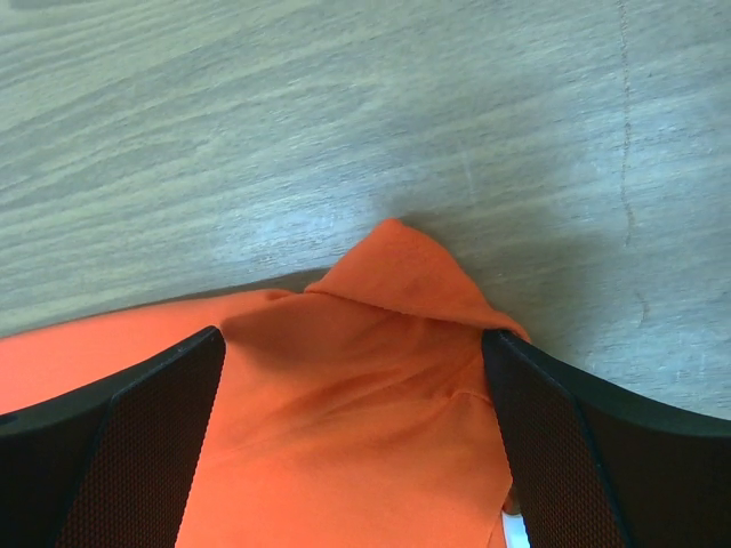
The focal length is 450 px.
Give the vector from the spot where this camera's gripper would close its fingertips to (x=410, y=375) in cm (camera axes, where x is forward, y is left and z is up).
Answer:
(0.4, -2.0, -1.4)

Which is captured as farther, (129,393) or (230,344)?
(230,344)

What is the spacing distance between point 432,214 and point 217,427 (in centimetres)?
11.7

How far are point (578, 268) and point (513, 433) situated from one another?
57 mm

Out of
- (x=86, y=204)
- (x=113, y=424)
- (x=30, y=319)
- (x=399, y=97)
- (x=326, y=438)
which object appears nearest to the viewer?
(x=113, y=424)

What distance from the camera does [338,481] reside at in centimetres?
16.9

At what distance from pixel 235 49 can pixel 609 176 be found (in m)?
0.131

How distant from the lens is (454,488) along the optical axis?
15.6 centimetres

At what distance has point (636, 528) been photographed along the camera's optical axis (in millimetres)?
67

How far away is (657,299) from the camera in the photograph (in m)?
0.136

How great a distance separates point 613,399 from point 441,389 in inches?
2.95

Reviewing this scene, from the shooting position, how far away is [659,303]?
0.136m

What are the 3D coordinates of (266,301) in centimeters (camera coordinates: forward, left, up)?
(16.1, 3.7, -0.9)

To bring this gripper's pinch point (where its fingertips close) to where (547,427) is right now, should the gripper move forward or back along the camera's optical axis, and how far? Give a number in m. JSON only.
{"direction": "back", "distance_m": 0.054}

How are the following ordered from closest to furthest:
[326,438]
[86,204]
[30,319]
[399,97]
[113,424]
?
[113,424] < [399,97] < [326,438] < [86,204] < [30,319]

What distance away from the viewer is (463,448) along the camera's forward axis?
0.504ft

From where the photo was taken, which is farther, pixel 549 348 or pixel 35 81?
pixel 35 81

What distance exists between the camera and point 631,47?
12.4cm

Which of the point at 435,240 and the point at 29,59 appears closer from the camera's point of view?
the point at 435,240

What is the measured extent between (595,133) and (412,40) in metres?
0.063

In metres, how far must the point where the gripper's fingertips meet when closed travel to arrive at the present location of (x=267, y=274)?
0.045

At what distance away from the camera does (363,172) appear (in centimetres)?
15.3

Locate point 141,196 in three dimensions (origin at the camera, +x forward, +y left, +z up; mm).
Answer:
(181, 93, 32)

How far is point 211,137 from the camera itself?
167 mm

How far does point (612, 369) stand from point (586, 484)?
0.078m

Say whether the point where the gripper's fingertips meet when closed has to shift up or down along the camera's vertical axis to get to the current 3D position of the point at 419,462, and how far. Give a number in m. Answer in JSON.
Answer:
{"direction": "down", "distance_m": 0.047}

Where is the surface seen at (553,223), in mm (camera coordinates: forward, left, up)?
(140, -58, 17)
